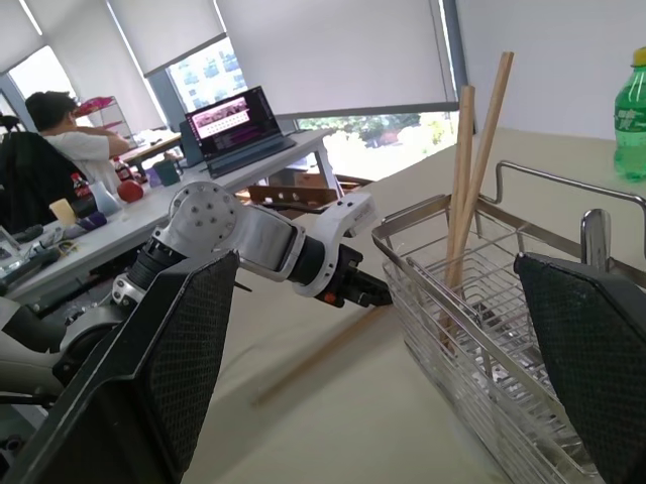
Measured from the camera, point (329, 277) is thirty-eight centimetres away.
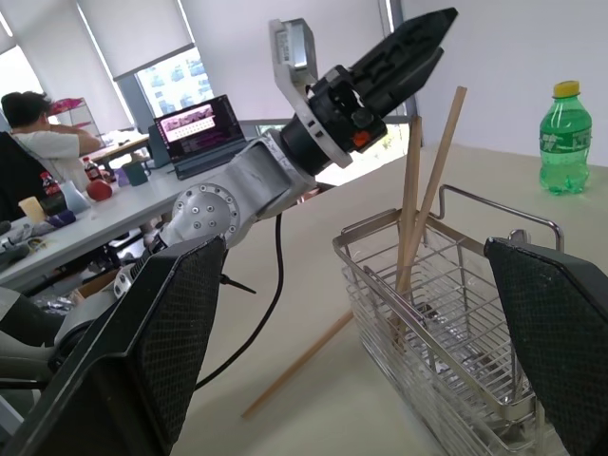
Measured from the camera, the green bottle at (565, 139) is fifty-three centimetres away.
